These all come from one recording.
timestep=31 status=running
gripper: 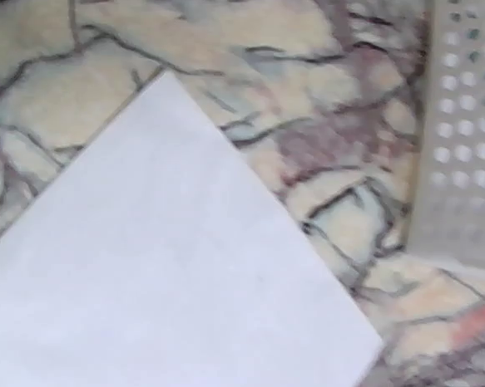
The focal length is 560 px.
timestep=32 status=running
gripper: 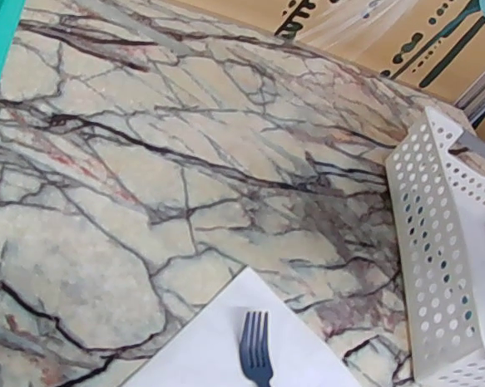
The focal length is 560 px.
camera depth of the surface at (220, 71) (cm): 54.1
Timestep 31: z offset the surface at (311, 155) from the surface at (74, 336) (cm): 6.8
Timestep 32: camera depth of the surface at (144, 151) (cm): 41.9
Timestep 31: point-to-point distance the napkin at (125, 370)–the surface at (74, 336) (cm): 2.8
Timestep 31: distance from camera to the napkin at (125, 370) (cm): 22.1
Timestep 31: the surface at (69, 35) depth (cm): 20.9
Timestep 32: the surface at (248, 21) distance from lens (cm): 66.5
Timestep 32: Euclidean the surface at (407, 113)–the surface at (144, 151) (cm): 43.3
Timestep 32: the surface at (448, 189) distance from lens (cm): 47.3
